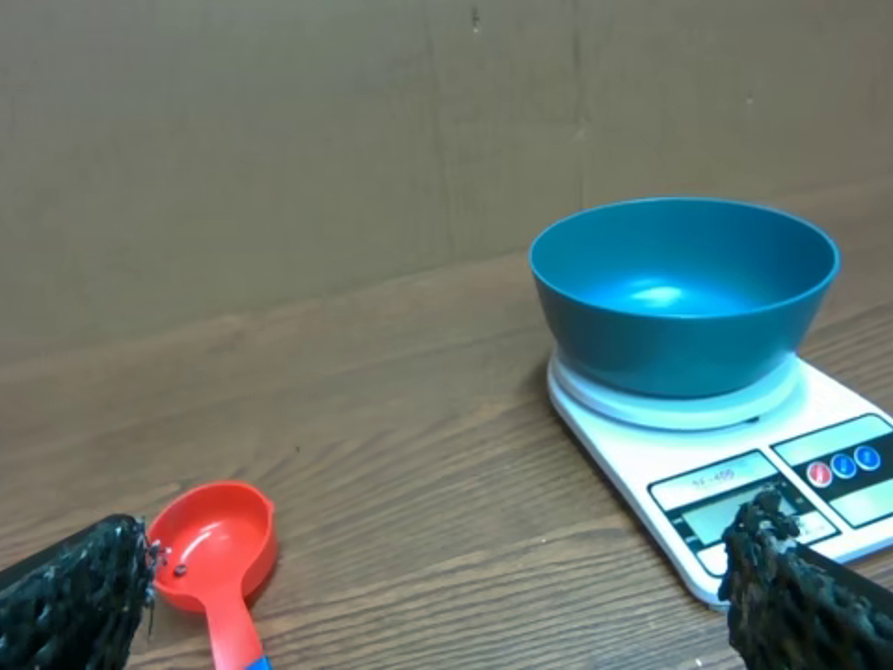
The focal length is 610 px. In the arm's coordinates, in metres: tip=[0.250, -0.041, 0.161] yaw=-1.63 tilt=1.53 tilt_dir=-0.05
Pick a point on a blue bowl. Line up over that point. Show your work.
Blue bowl: pixel (685, 280)
Going straight down, the gripper lands: below the picture
Gap right in the picture ≈ 0.153 m
Gap up in the picture ≈ 0.321 m
Picture right, in the arm's axes = (cos(yaw), sin(yaw)) = (cos(-1.63), sin(-1.63)) = (-0.059, -0.998)
Picture up, in the arm's axes = (-sin(yaw), cos(yaw)) = (0.998, -0.059)
Move = gap right · picture right + gap up · picture up = 0.153 · (-0.059, -0.998) + 0.321 · (0.998, -0.059) = (0.311, -0.172) m
Goal = tip + move = (0.250, -0.041) + (0.311, -0.172) = (0.561, -0.213) m
Length of the move = √(0.311² + (-0.172)²) = 0.355 m
Lined up to begin with (within 0.02 m)? 0.355 ≥ 0.02, so no
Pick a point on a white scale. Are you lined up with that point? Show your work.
White scale: pixel (791, 436)
Going straight down, the gripper lands: below the picture
Gap right in the picture ≈ 0.167 m
Gap up in the picture ≈ 0.187 m
Picture right, in the arm's axes = (cos(yaw), sin(yaw)) = (cos(-1.63), sin(-1.63)) = (-0.059, -0.998)
Picture up, in the arm's axes = (-sin(yaw), cos(yaw)) = (0.998, -0.059)
Move = gap right · picture right + gap up · picture up = 0.167 · (-0.059, -0.998) + 0.187 · (0.998, -0.059) = (0.177, -0.178) m
Goal = tip + move = (0.250, -0.041) + (0.177, -0.178) = (0.427, -0.219) m
Length of the move = √(0.177² + (-0.178)²) = 0.251 m
Lined up (within 0.02 m)? 0.251 ≥ 0.02, so no
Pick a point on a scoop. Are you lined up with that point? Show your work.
Scoop: pixel (213, 527)
Going straight down, the gripper lands: below the picture
Gap right in the picture ≈ -0.143 m
Gap up in the picture ≈ 0.165 m
Picture right, in the arm's axes = (cos(yaw), sin(yaw)) = (cos(-1.63), sin(-1.63)) = (-0.059, -0.998)
Picture up, in the arm's axes = (-sin(yaw), cos(yaw)) = (0.998, -0.059)
Move = gap right · picture right + gap up · picture up = -0.143 · (-0.059, -0.998) + 0.165 · (0.998, -0.059) = (0.173, 0.133) m
Goal = tip + move = (0.250, -0.041) + (0.173, 0.133) = (0.423, 0.092) m
Length of the move = √(0.173² + 0.133²) = 0.218 m
Lined up (within 0.02 m)? 0.218 ≥ 0.02, so no
